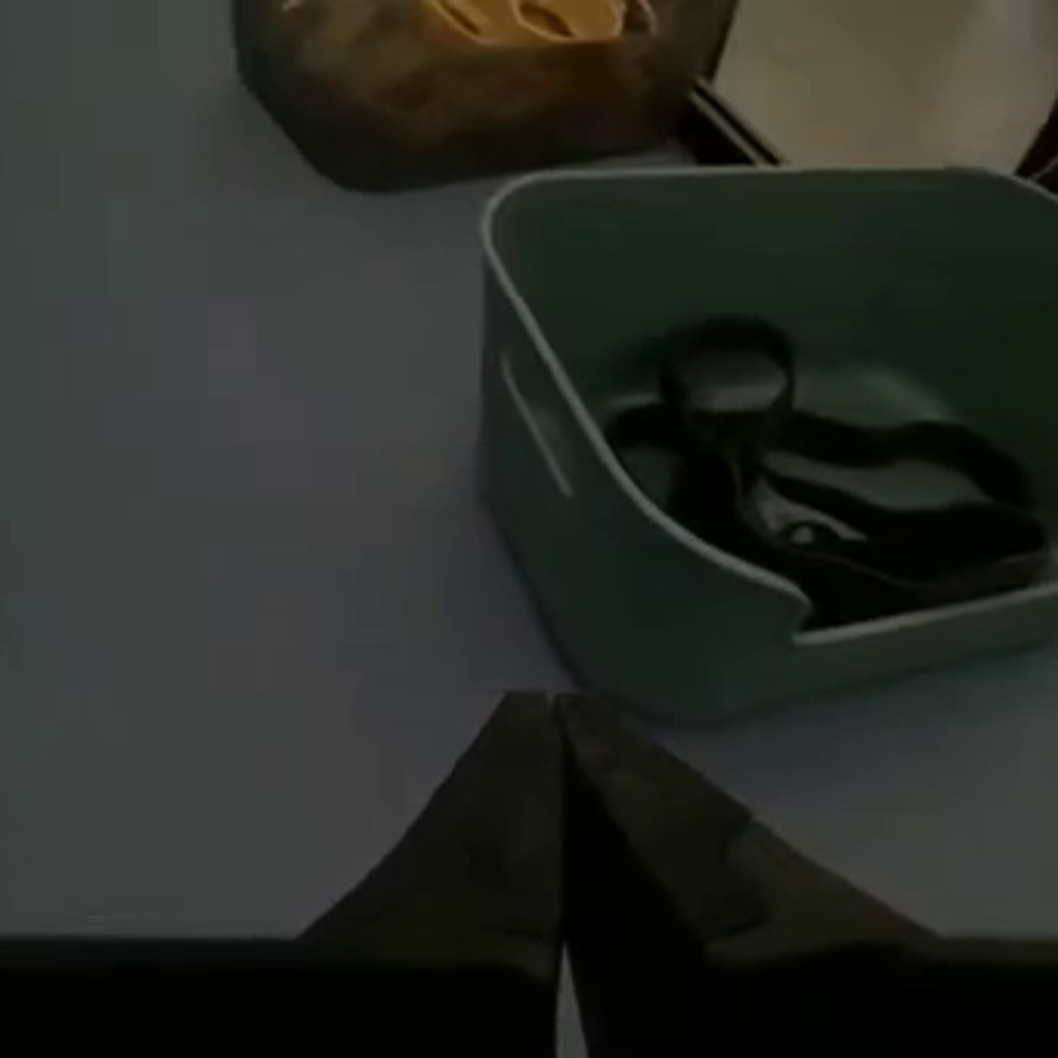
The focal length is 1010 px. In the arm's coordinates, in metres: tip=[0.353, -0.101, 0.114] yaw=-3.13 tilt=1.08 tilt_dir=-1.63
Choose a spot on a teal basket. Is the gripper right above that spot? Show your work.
Teal basket: at (951, 295)
Spot straight below the gripper: (430, 1052)
Gap right in the picture: about 0.166 m
Gap up in the picture: about 0.234 m
Picture right, in the arm's axes = (cos(yaw), sin(yaw)) = (cos(-3.13), sin(-3.13)) = (-1.000, -0.012)
Picture up, in the arm's axes = (-sin(yaw), cos(yaw)) = (0.012, -1.000)
Move = gap right * picture right + gap up * picture up = 0.166 * (-1.000, -0.012) + 0.234 * (0.012, -1.000) = (-0.163, -0.236) m
New position = tip + move = (0.353, -0.101) + (-0.163, -0.236) = (0.190, -0.337) m
Length of the move = sqrt((-0.163)^2 + (-0.236)^2) = 0.287 m
Lined up (within 0.02 m)? 0.287 >= 0.02, so no
